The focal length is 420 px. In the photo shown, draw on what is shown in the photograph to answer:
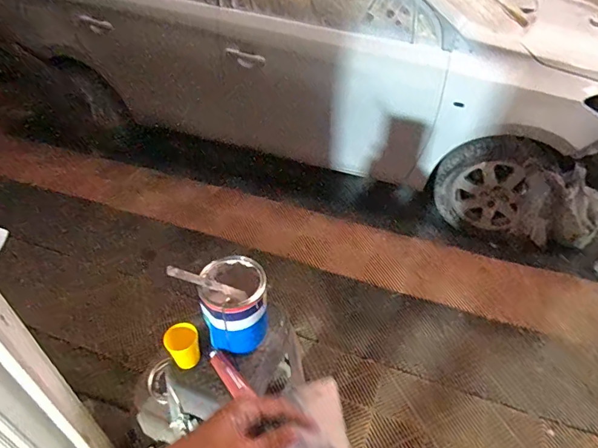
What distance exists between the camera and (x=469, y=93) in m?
1.929

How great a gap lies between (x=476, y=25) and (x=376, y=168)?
2.667 ft

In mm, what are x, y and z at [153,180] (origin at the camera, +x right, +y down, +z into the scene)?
(-807, -243, 2342)

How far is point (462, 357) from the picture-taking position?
1.824 m

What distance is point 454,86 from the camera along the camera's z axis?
194.0 cm

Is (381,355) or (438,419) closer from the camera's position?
(438,419)

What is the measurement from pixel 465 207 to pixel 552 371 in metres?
0.886

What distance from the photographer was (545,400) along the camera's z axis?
5.439 ft

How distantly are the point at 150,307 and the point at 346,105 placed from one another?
1.422 m

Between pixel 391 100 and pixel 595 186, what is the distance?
122.9cm

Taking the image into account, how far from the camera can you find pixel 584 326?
76.41 inches

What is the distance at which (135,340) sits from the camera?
1882mm

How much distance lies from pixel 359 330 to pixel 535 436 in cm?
76.5

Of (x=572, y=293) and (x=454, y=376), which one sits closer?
(x=454, y=376)

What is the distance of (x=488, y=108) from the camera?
1.940 meters

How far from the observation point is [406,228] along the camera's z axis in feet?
8.043

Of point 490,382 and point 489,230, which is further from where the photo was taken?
point 489,230

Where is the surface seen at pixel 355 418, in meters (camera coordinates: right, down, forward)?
(0.216, 0.742, 1.611)

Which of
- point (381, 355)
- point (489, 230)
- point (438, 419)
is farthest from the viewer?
point (489, 230)

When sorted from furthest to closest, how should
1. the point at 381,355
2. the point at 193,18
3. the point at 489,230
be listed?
the point at 489,230 → the point at 193,18 → the point at 381,355

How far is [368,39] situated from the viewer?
6.773 feet

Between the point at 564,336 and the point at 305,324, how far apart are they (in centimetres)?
117.4

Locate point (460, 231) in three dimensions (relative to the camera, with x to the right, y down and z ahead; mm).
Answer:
(902, 42, 2363)
